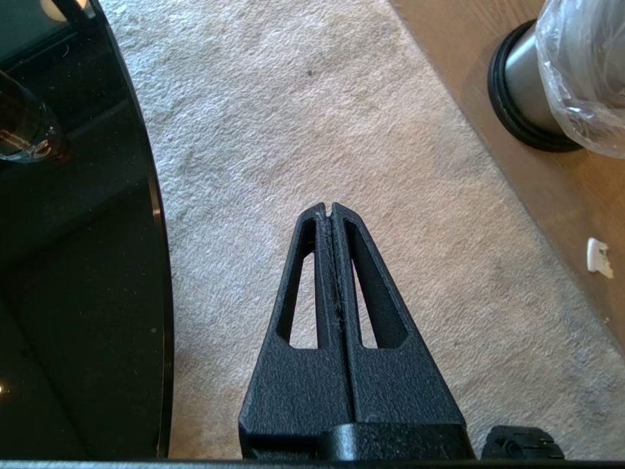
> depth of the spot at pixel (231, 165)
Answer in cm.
~67.5 cm
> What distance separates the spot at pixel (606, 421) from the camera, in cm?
~66.7 cm
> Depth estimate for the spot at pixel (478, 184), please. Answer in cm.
~70.1 cm
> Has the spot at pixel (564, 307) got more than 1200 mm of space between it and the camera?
No
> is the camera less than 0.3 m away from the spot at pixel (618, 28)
No
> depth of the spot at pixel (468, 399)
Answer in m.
~0.655 m
